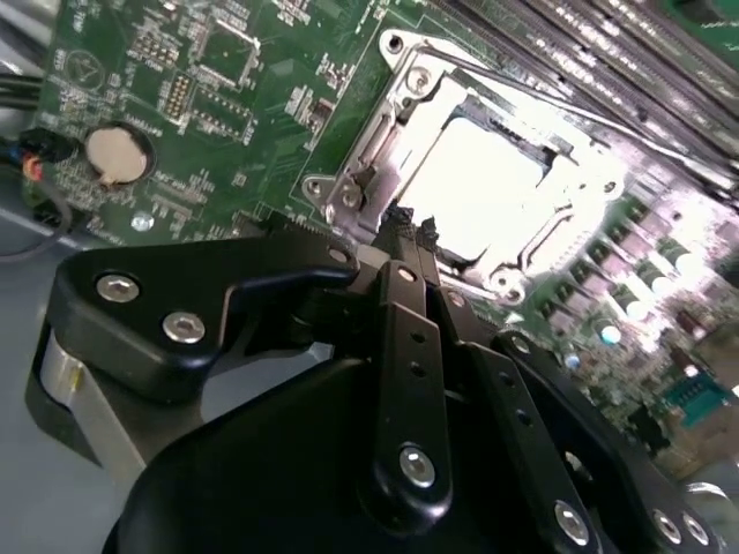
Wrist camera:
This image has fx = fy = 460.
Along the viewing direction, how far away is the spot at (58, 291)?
6.9 centimetres.
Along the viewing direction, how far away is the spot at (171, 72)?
15.1 centimetres.
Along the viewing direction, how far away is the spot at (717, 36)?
14.1 centimetres.
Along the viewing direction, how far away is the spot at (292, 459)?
6.4 centimetres.
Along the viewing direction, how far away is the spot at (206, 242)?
9.3 centimetres.
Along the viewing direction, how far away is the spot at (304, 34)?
14.5 centimetres.
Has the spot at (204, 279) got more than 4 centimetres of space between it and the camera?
Yep.
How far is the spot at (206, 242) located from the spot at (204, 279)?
1.2 centimetres.
